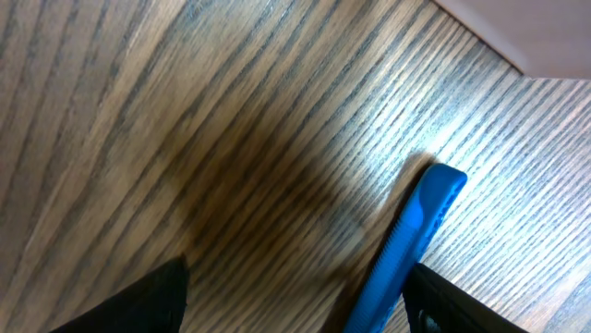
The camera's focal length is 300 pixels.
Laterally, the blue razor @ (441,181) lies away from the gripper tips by 4 cm right.
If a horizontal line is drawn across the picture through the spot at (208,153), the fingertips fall below it.
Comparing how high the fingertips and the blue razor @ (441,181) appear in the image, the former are lower.
